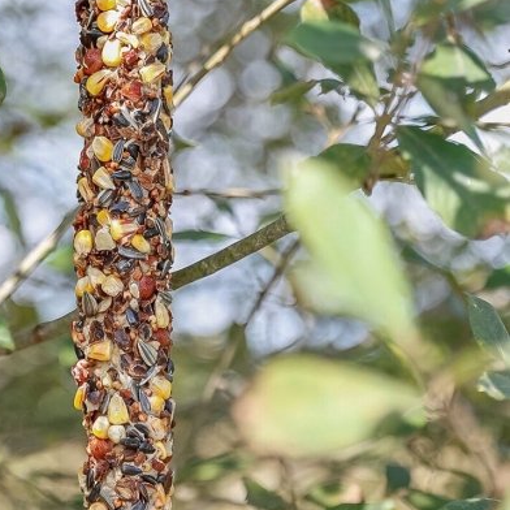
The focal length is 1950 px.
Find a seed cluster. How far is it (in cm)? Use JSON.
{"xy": [124, 263], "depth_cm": 74.7}
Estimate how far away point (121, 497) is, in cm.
75.1
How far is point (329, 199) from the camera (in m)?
0.493
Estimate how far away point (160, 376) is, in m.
0.754
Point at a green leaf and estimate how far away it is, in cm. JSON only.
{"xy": [318, 405], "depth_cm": 48.3}
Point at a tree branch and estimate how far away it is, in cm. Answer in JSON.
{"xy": [20, 338], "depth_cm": 89.1}
